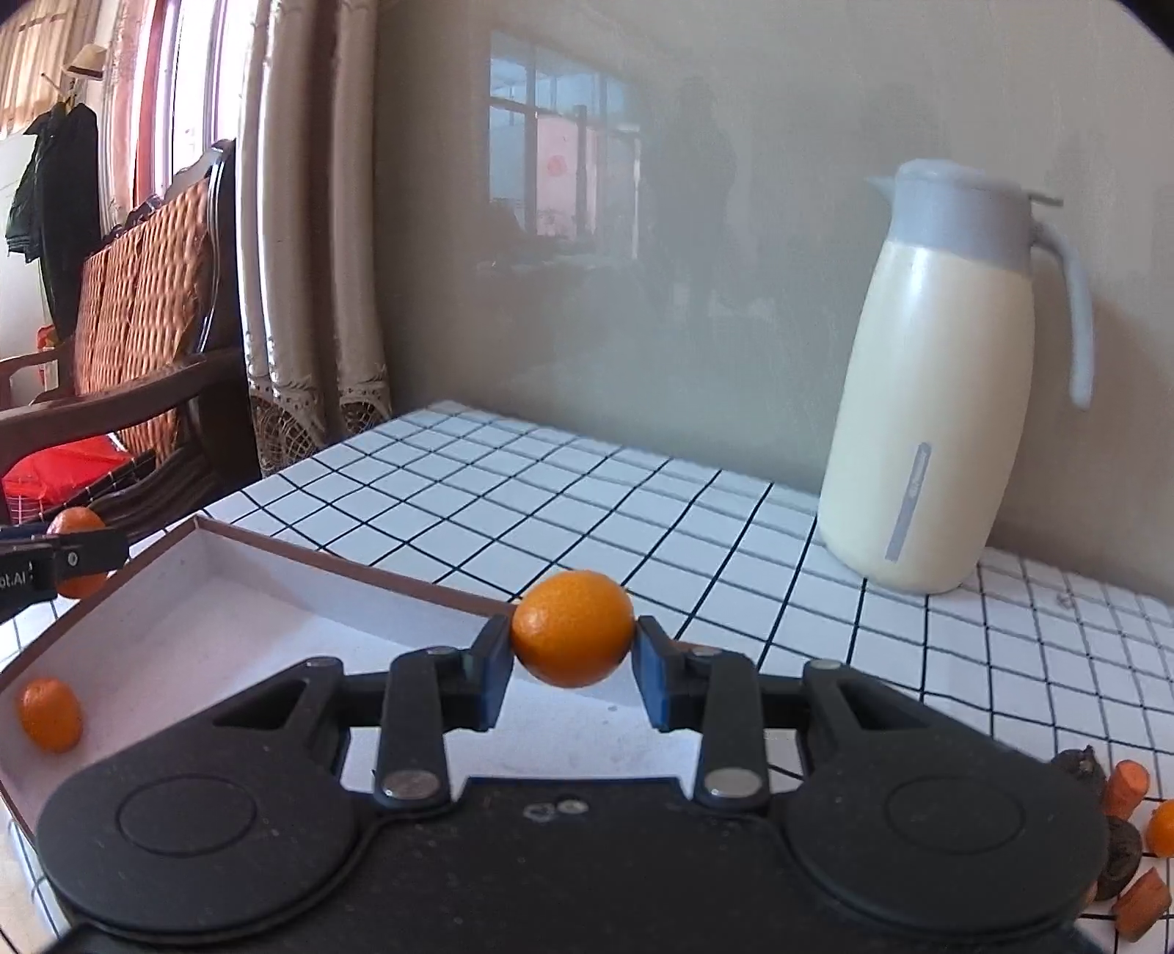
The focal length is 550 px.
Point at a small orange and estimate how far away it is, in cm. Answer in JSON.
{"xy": [572, 630], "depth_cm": 12.9}
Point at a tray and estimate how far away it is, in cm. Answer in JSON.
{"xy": [218, 607], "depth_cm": 28.6}
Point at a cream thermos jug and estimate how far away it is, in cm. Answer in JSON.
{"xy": [939, 369], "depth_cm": 25.8}
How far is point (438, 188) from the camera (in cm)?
54.8
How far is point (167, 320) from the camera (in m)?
0.681
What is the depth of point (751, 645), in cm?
28.7
